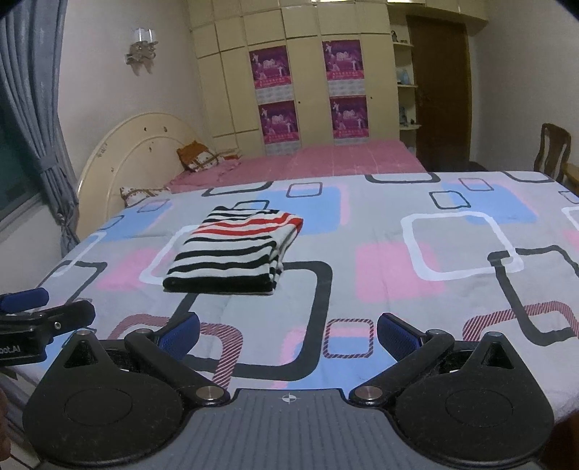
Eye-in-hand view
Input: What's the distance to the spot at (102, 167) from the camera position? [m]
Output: Judging by eye, the spot at (102, 167) is 1.25m from the camera.
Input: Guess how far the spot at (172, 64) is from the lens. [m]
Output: The distance between the lens and the spot at (172, 64) is 1.90m.
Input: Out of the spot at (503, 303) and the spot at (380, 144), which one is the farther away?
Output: Of the spot at (503, 303) and the spot at (380, 144), the one farther from the camera is the spot at (380, 144).
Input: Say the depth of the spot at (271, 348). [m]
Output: Relative to the camera, the spot at (271, 348) sits at a depth of 0.35m.
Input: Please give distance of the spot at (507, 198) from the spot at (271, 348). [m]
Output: The straight-line distance between the spot at (507, 198) and the spot at (271, 348) is 0.78m.
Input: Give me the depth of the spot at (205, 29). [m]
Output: From the viewpoint of this photo, the spot at (205, 29) is 2.06m away.
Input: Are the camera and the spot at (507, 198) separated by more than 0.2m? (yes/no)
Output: Yes
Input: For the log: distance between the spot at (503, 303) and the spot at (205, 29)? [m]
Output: distance from the spot at (503, 303) to the spot at (205, 29) is roughly 3.25m
